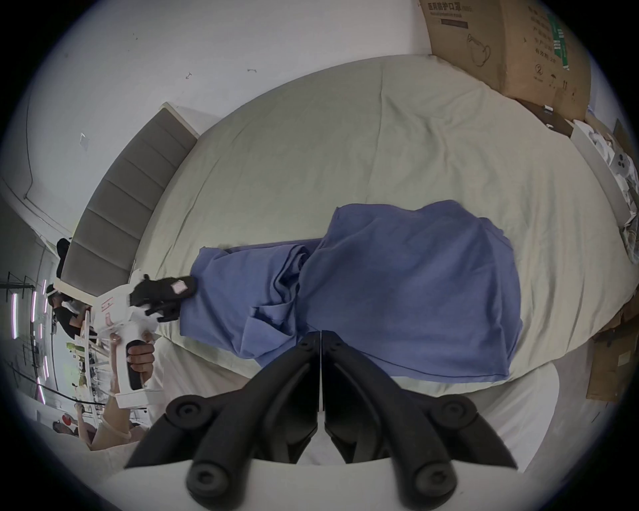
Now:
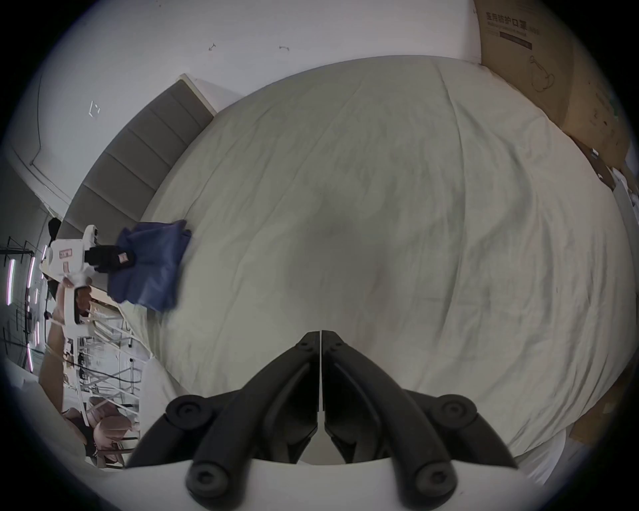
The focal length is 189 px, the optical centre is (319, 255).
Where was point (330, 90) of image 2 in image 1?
[288, 107]
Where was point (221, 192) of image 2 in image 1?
[209, 201]
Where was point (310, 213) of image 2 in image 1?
[267, 203]
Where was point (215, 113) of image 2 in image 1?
[198, 136]
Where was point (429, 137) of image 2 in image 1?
[354, 132]
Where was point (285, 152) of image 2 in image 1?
[253, 164]
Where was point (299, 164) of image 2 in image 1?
[261, 171]
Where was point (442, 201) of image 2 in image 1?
[354, 175]
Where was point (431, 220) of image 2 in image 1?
[344, 189]
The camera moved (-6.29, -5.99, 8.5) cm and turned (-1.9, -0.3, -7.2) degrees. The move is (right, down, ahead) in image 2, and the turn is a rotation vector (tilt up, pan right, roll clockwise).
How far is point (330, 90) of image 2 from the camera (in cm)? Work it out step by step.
Same point in image 1: (288, 107)
Lens distortion: too large to triangulate
Depth: about 37.7 cm
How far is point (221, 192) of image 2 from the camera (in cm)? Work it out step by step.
Same point in image 1: (209, 201)
Lens distortion: too large to triangulate
Depth: about 31.7 cm
